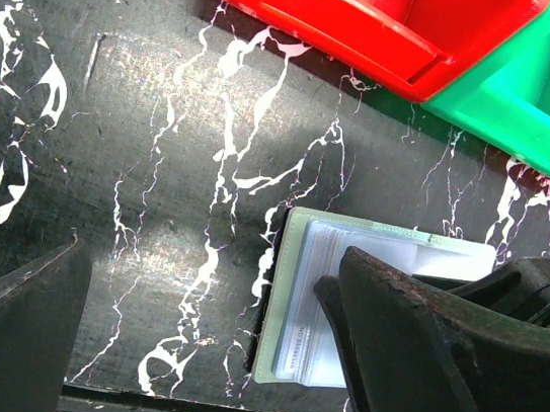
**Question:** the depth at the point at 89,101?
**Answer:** Roughly 19.4cm from the viewpoint.

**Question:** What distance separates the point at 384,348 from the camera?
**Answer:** I'd estimate 11.4cm.

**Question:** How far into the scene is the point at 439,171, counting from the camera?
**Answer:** Estimated at 29.3cm.

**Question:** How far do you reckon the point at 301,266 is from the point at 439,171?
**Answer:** 11.1cm or so.

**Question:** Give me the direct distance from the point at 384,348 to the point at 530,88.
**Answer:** It's about 26.5cm.

